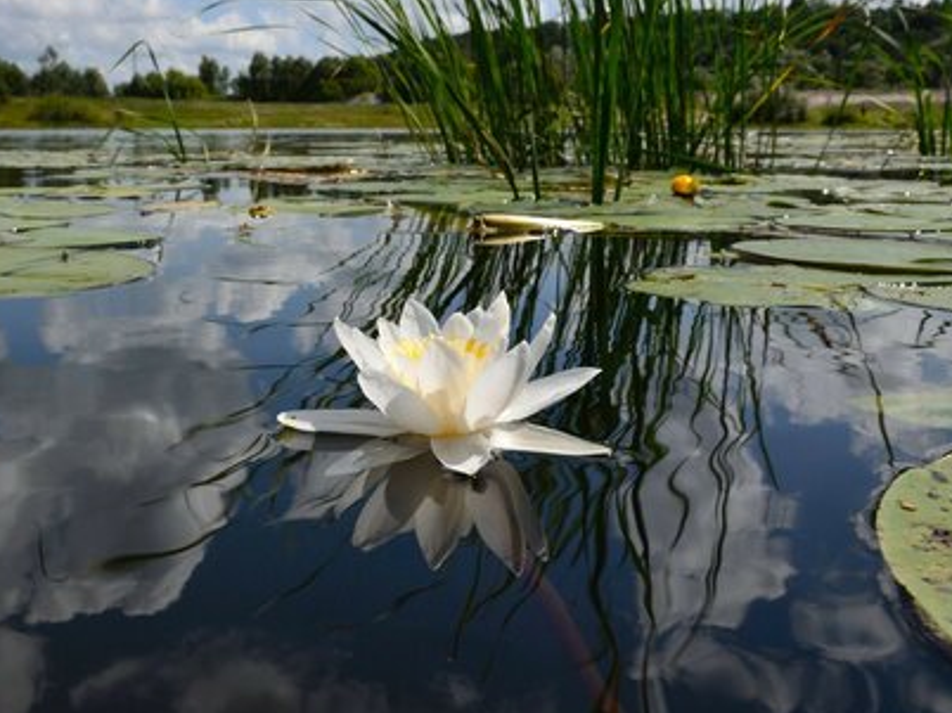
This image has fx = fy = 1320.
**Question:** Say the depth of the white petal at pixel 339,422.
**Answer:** I'd say 46.5 centimeters.

